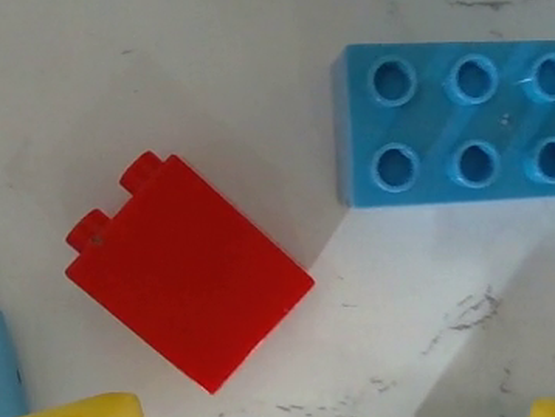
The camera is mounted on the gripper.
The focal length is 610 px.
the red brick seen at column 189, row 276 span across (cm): 3.8
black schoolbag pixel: not found
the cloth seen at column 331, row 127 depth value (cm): not in this picture
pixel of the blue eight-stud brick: column 496, row 123
